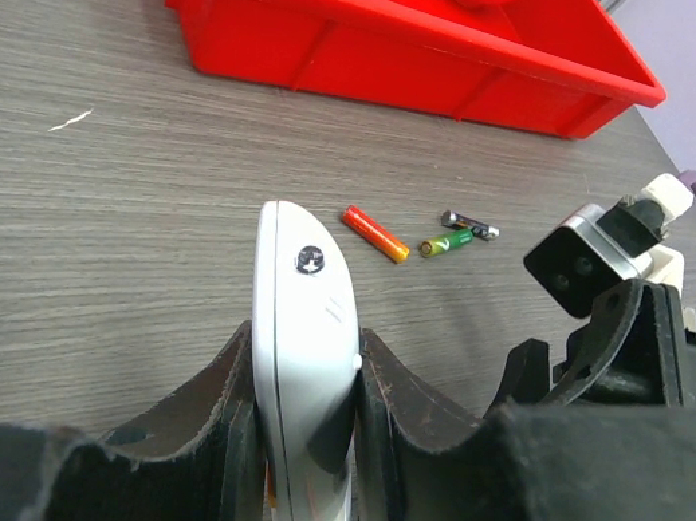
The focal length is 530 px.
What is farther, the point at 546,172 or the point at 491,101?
the point at 546,172

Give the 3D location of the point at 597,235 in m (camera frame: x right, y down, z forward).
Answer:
(0.107, -0.011, 0.231)

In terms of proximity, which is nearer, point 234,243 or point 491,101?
point 234,243

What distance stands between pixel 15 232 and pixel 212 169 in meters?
0.098

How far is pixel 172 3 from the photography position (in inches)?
11.77

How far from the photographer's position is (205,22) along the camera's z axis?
10.49 inches

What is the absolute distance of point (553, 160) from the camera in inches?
18.91

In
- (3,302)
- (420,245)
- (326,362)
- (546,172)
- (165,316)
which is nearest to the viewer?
(326,362)

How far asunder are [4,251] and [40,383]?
5.4 centimetres

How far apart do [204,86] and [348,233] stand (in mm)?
116

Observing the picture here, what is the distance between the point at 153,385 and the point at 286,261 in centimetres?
12.4

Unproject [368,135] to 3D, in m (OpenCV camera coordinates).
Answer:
(0.013, -0.082, 0.351)

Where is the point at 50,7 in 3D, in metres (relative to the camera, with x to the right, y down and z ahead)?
(-0.154, -0.131, 0.266)

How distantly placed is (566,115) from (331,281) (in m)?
0.429

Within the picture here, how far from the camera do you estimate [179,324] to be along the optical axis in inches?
8.40

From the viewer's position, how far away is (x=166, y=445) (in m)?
0.068

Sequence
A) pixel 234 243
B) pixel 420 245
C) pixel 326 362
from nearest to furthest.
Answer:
pixel 326 362, pixel 234 243, pixel 420 245

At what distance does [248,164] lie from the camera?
282mm

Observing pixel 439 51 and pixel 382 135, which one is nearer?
pixel 439 51

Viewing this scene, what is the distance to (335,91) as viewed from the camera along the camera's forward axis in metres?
0.343

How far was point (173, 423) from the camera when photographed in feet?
0.261

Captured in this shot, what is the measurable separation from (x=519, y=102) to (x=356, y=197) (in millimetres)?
188

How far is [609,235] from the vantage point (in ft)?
0.756
